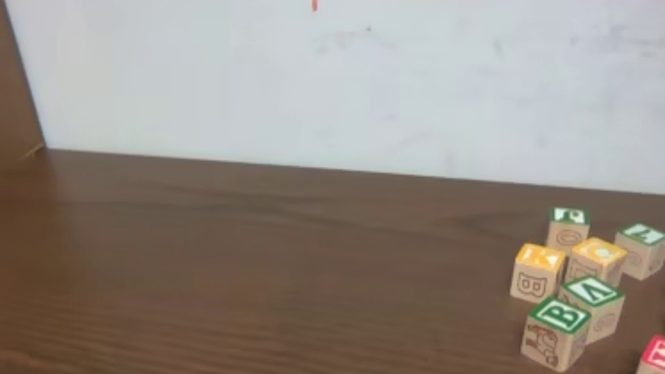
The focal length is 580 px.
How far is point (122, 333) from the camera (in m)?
0.394
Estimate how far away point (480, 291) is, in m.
0.432
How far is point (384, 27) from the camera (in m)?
0.556
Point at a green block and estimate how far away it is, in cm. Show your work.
Location: (553, 314)
Edge pixels: (539, 306), (581, 325)
Span in pixels = √((581 − 539)² + (325 − 306)²) = 46 px
True span ≈ 2.7 cm
Depth = focal length × true span ÷ span in pixels = 580 × 2.7 ÷ 46 = 34.0 cm
